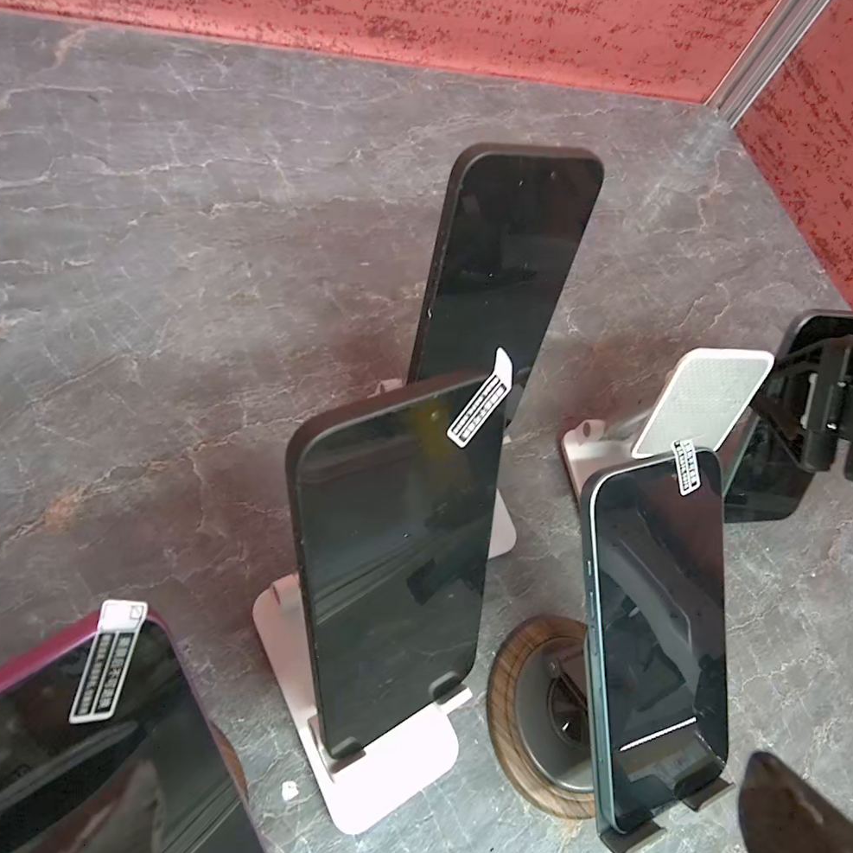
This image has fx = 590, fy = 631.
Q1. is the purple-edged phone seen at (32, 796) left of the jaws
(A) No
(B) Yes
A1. B

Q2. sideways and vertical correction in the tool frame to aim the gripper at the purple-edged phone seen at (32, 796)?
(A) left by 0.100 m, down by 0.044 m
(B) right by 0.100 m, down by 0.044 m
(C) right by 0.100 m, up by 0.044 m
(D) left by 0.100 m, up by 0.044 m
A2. A

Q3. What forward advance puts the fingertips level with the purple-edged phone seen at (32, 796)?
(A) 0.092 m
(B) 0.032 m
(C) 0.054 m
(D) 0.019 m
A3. B

